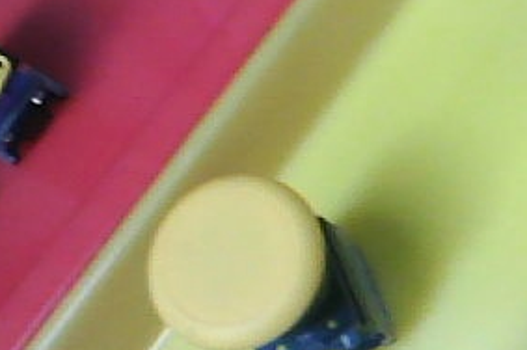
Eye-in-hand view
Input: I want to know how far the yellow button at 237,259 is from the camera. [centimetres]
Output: 19.3 cm
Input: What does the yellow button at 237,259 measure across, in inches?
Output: 1.5 in
